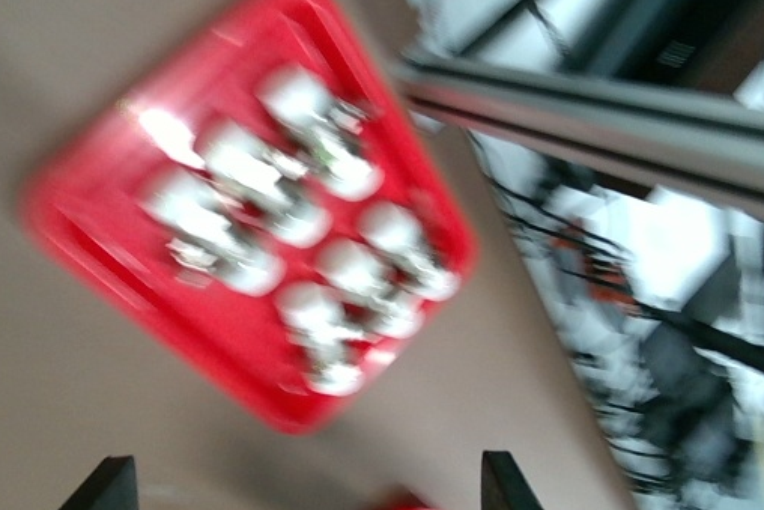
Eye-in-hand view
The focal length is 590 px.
Query: Check whether the plain red tray @ (84,215) sits less than 52 centimetres away from the jaw tips.
A: No B: Yes
Result: B
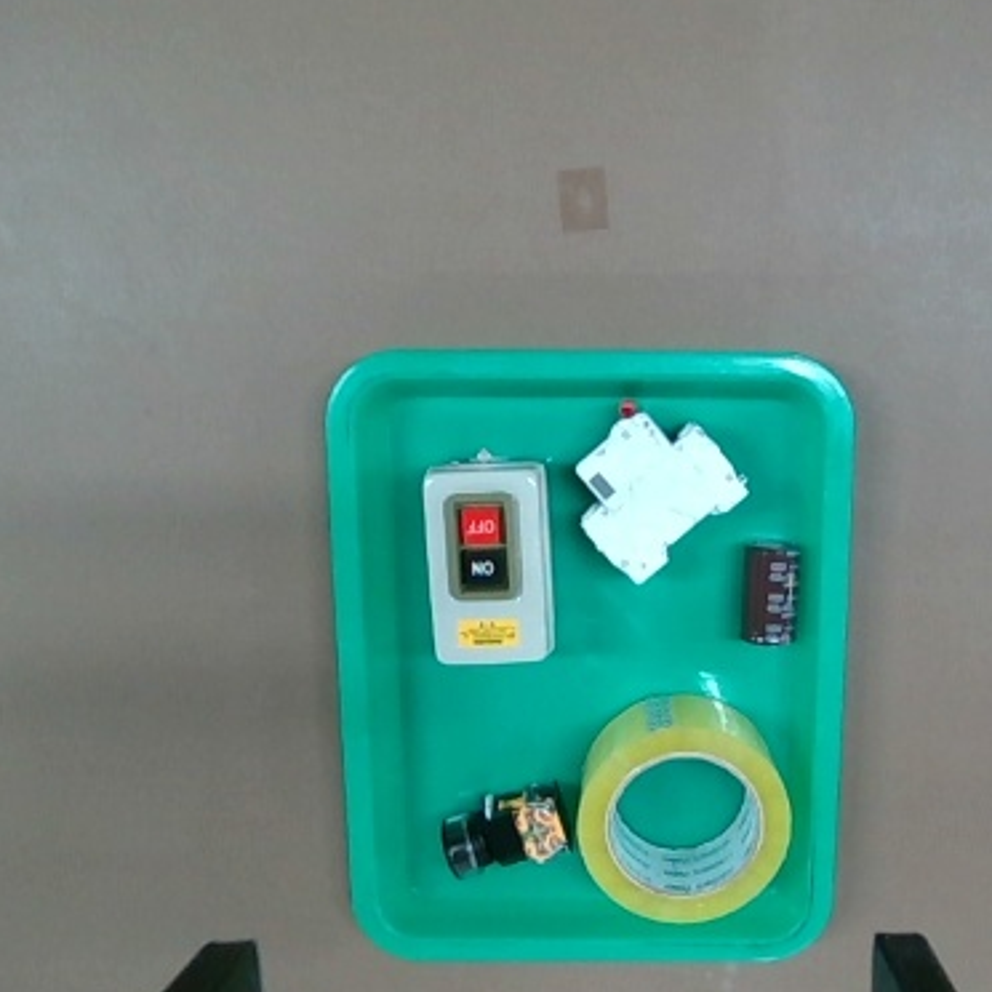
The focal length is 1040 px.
Query: Check whether the green tray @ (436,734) sits less than 30 centimetres away from the jaw tips.
A: No B: Yes
Result: A
